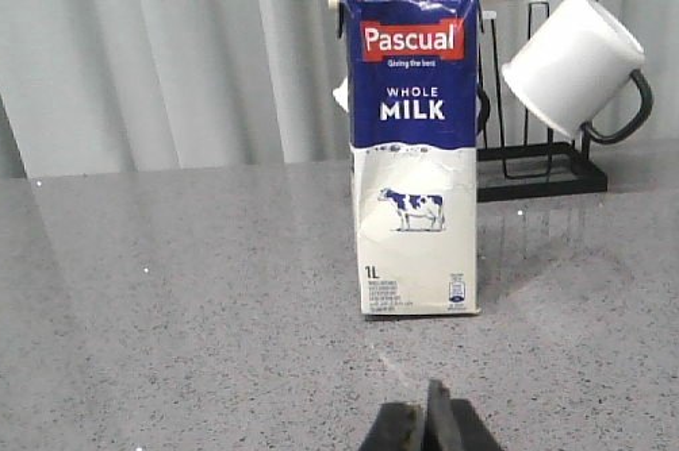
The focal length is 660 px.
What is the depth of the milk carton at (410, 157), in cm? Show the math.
Physical span ≈ 7.0 cm
Edge pixels: (352, 157), (475, 157)
Span in the image = 475 − 352 = 123 px
Distance from the camera = focal length × physical span / span in the image = 660 × 7.0 / 123 = 37.6 cm
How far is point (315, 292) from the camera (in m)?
0.471
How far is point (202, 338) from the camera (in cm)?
42.4
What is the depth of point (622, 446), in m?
0.312
